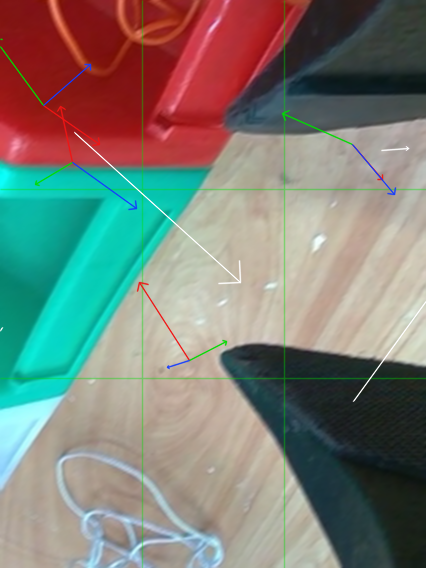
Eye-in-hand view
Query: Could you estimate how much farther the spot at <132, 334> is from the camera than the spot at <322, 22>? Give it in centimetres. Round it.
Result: 20 cm
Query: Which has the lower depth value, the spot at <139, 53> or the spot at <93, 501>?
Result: the spot at <139, 53>
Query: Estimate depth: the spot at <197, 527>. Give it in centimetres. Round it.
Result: 36 cm
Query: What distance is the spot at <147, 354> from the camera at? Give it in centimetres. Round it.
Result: 30 cm
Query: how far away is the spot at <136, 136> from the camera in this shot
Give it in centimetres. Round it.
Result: 17 cm
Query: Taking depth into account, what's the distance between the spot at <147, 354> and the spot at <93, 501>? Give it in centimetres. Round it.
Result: 11 cm
